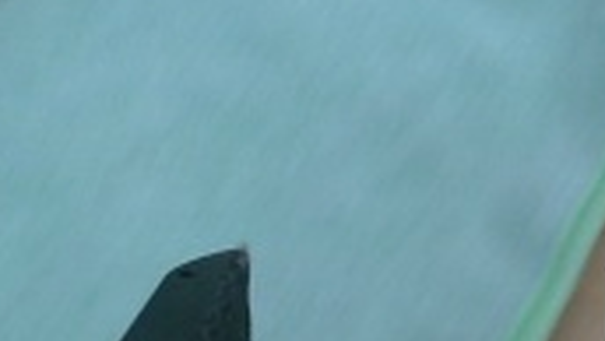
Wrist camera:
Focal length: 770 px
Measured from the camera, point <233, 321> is 0.091 meters away.
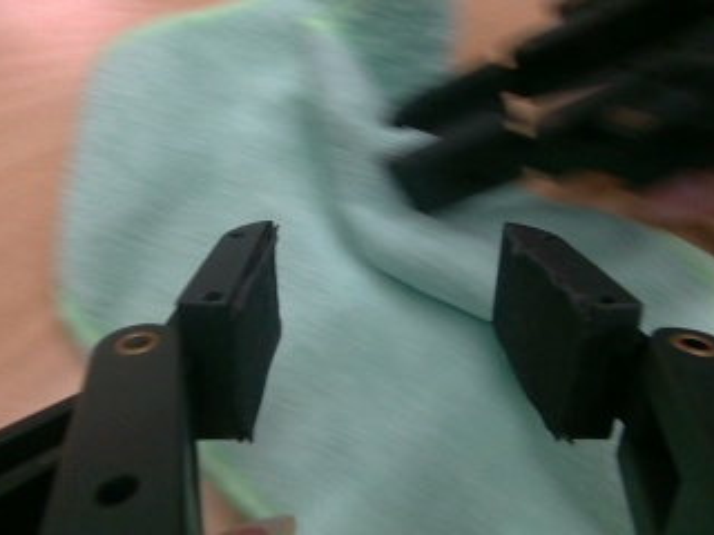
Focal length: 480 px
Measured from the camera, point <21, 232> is 0.145 meters away.
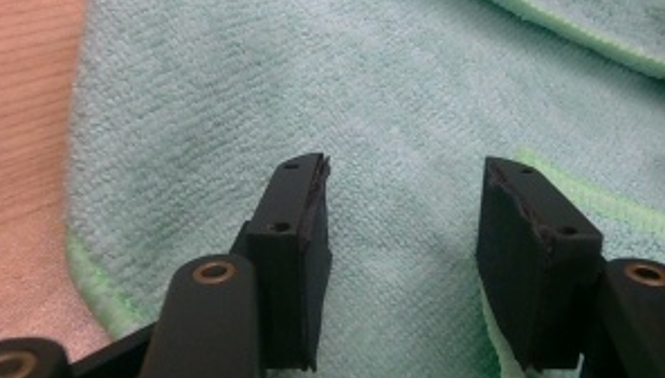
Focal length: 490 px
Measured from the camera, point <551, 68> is 0.145 meters away.
